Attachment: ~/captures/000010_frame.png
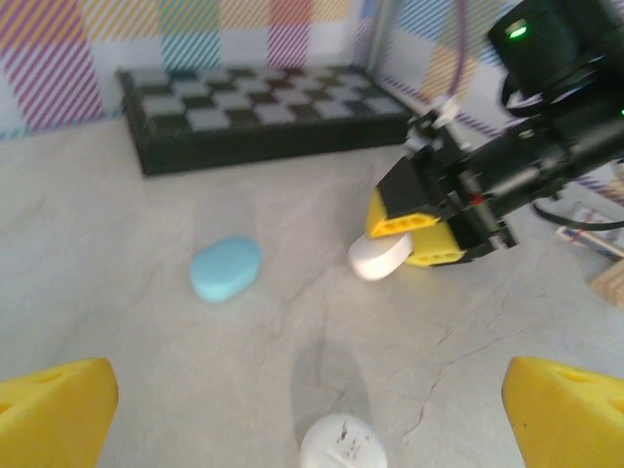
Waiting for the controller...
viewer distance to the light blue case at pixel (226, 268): 28.9 cm
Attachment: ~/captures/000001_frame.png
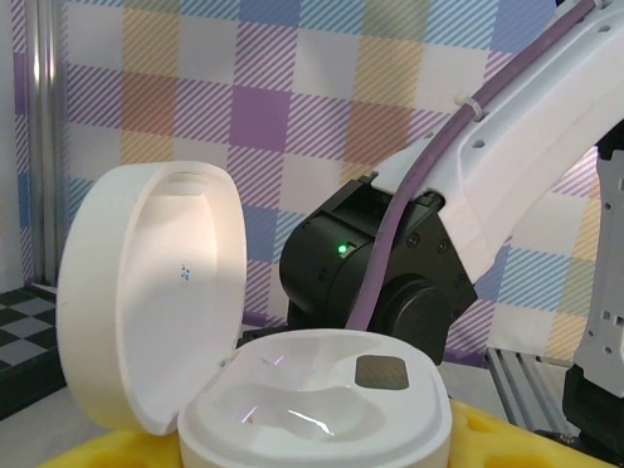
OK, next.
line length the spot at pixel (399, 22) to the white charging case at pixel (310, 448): 71.1 cm
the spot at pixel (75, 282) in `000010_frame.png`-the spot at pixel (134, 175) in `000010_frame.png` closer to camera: the spot at pixel (75, 282) in `000010_frame.png`
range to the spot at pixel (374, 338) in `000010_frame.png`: 29.2 cm
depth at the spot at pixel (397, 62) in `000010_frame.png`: 74.9 cm
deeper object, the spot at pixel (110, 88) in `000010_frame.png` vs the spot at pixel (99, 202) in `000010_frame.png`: the spot at pixel (110, 88) in `000010_frame.png`
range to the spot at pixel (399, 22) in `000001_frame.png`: 68.2 cm
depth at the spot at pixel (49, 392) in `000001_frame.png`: 51.3 cm
